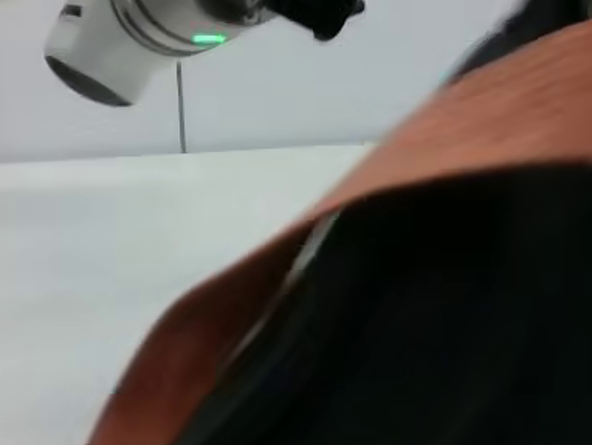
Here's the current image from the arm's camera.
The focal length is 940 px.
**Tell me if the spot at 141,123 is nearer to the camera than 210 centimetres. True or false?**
true

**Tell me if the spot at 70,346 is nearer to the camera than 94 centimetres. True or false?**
true

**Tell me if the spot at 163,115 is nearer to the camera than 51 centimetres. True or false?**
false

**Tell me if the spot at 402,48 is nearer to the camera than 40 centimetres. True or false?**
false

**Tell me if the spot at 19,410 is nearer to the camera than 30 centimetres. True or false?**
false

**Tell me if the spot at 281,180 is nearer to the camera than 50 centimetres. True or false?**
false

